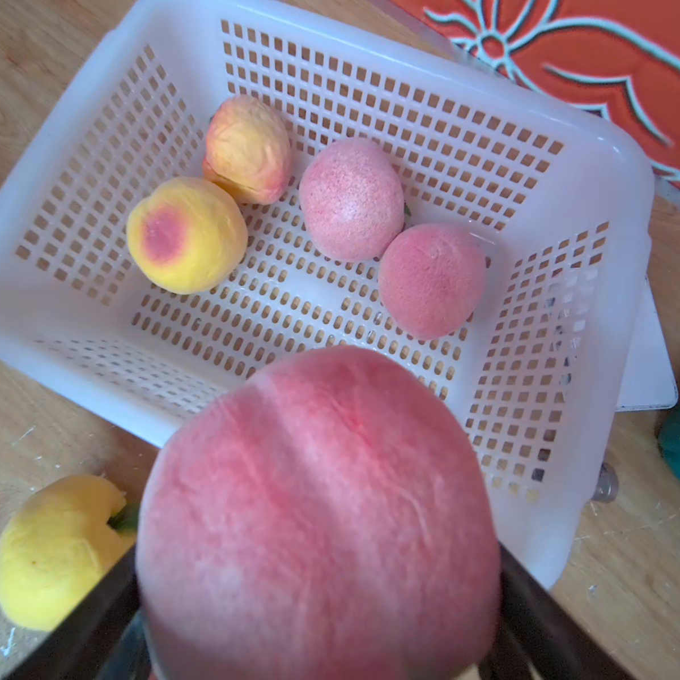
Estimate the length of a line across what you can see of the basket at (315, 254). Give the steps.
True size: about 46.3 cm
Edges: (26, 149), (675, 385)
Size in the image = sqrt((675 - 26)^2 + (385 - 149)^2) = 691 px
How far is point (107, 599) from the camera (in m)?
0.073
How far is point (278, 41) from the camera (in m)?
0.271
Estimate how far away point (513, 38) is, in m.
0.358
